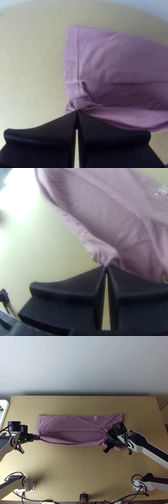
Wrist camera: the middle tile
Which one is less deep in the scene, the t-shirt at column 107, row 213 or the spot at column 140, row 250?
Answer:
spot at column 140, row 250
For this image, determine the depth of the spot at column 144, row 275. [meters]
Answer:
0.16
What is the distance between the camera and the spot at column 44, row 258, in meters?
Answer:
0.23
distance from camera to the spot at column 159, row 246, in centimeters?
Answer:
15
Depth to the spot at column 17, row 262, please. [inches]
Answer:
10
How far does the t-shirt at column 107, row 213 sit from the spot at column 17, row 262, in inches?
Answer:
10
